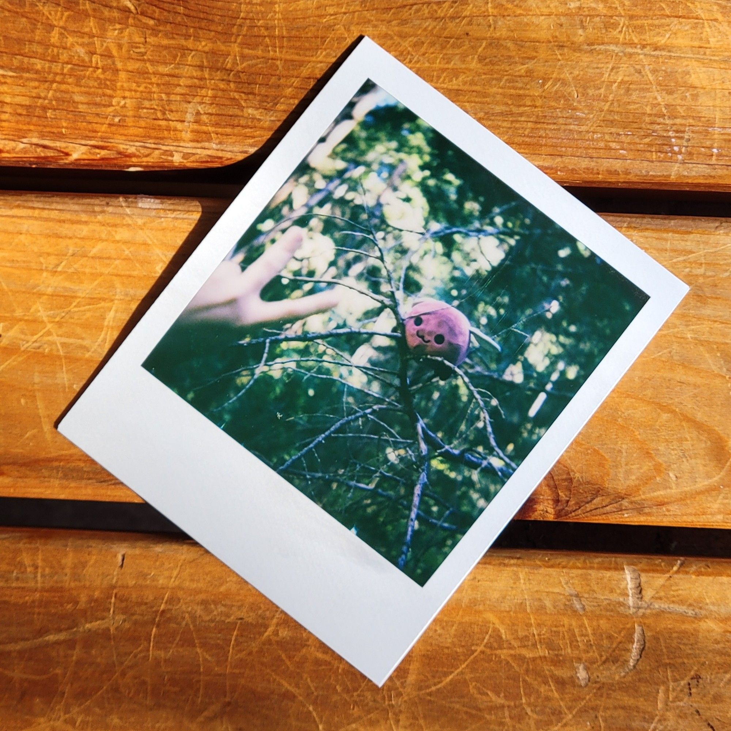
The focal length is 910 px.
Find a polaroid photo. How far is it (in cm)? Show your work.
Pixel: (374, 358)
Endpoints: (220, 555), (523, 161)
Span in the image = sqrt((523 - 220)**2 + (555 - 161)**2) = 497 px
True span ~ 10.7 cm
Distance from the camera = focal length * true span / span in the image = 910 * 10.7 / 497 = 19.6 cm
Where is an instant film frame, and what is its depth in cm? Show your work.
Pixel: (256, 489)
Endpoints: (225, 560), (519, 156)
Span in the image = sqrt((519 - 225)**2 + (560 - 156)**2) = 500 px
True span ~ 10.7 cm
Distance from the camera = focal length * true span / span in the image = 910 * 10.7 / 500 = 19.5 cm
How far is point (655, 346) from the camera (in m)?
0.198
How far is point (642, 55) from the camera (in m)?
0.201
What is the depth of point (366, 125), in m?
0.199
